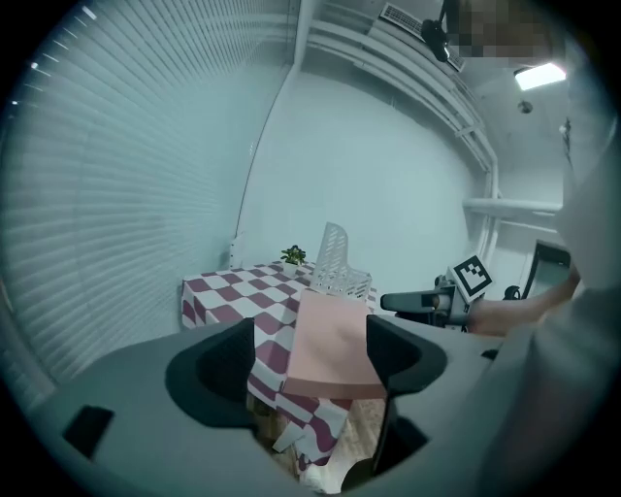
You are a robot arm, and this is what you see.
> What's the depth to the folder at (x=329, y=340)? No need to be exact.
12 inches
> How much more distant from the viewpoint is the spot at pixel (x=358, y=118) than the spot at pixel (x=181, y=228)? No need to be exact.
22 inches
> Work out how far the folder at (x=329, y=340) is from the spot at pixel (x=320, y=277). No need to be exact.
14 inches
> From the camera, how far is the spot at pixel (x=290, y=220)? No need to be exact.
42 inches
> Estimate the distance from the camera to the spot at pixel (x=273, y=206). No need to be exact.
41 inches
